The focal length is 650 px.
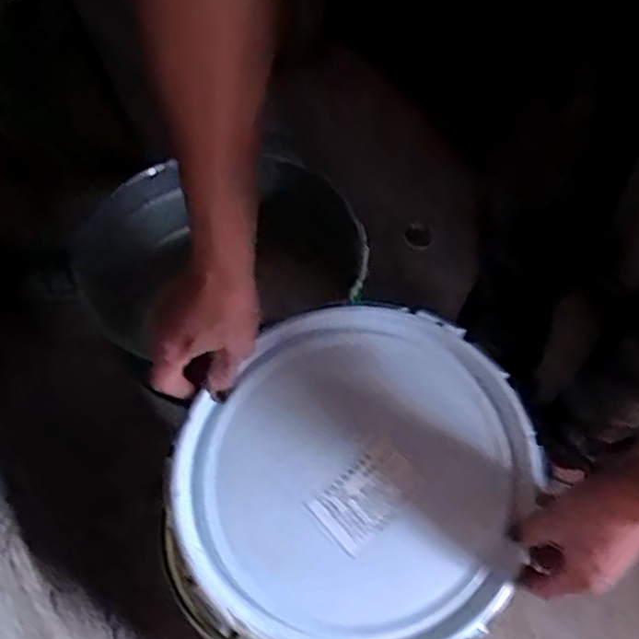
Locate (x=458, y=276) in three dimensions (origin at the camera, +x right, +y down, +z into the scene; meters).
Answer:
(0.247, -0.074, 1.150)

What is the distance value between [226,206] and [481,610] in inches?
13.63

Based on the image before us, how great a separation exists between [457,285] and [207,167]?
0.812 m

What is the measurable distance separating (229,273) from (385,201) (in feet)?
2.335

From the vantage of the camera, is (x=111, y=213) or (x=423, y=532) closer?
(x=423, y=532)

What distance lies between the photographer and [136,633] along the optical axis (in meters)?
0.789

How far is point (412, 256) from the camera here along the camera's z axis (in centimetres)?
118.6

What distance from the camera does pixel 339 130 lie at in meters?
1.131

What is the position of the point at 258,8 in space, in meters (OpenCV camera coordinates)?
(-0.031, -0.166, 0.378)

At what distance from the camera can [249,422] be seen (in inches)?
21.29

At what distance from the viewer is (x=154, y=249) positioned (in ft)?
2.732

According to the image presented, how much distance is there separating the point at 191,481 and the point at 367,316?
20.4 centimetres

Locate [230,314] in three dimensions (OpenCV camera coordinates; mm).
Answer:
(-63, -2, 483)

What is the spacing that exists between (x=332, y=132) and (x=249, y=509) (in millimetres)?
763

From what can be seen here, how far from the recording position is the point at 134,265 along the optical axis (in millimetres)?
820

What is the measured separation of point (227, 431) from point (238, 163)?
0.724ft

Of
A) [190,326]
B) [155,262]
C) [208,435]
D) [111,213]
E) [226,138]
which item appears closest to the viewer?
[226,138]

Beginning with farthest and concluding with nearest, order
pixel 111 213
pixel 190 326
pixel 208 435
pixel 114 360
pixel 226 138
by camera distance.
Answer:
pixel 114 360 > pixel 111 213 > pixel 208 435 > pixel 190 326 > pixel 226 138

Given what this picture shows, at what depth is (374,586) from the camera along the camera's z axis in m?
0.485

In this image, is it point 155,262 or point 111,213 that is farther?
point 155,262

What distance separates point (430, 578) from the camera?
0.485 meters

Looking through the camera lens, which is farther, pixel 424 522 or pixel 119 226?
pixel 119 226

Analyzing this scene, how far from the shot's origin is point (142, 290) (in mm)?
846
